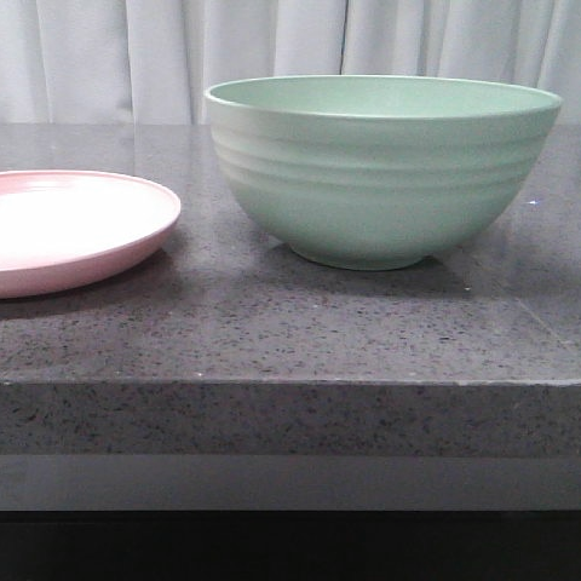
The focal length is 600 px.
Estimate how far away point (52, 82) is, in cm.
81.5
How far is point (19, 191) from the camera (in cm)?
45.6
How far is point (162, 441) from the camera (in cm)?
26.2
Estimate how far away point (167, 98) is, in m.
0.82
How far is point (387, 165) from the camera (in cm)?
27.6
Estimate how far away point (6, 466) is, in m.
0.29
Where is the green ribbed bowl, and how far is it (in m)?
(351, 172), 0.281 m
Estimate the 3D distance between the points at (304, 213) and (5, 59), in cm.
67.7
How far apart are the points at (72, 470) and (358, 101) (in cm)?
32.9
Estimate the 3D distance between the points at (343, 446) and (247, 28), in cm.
68.1
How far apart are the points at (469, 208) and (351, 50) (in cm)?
57.5
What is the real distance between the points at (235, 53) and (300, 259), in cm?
52.7
